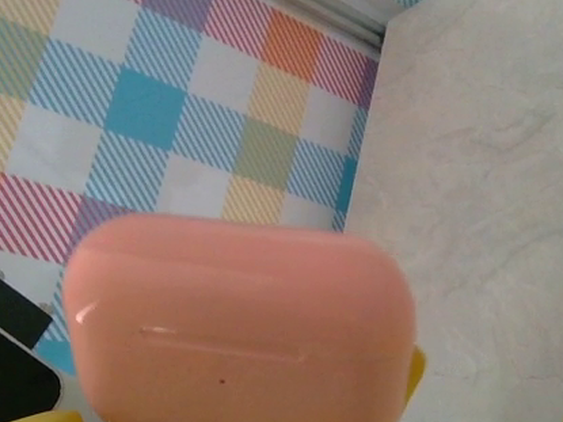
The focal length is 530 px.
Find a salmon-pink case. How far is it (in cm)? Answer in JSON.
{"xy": [228, 338], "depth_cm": 7.6}
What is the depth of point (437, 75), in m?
0.661
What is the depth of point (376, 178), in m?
0.718
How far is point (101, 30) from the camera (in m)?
0.667
